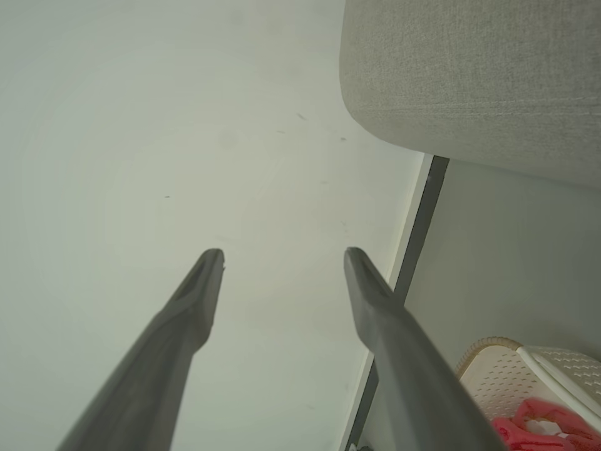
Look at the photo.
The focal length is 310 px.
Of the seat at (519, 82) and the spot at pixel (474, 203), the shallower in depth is the seat at (519, 82).
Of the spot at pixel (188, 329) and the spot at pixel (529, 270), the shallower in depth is the spot at pixel (188, 329).
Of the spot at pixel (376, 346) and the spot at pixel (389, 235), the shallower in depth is the spot at pixel (376, 346).
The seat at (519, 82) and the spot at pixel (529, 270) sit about 421 mm from each other.
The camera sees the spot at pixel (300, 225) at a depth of 677 mm.
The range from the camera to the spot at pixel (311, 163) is 630 mm.
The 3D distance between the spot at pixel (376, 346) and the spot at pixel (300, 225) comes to 601 mm.
